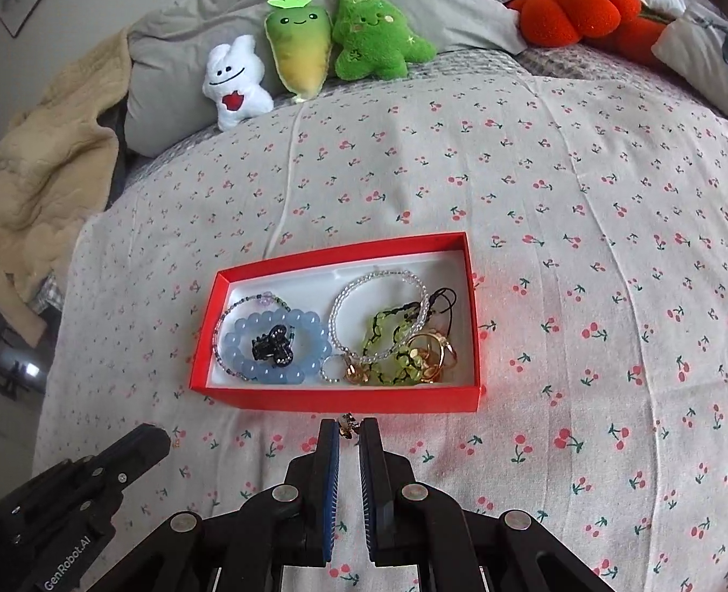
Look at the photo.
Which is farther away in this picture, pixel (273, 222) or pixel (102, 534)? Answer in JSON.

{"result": "pixel (273, 222)"}

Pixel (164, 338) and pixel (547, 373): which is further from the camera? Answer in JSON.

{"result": "pixel (164, 338)"}

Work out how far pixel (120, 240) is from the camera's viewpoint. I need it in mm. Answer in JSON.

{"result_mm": 447}

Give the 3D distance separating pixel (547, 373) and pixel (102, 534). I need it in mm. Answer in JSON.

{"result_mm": 248}

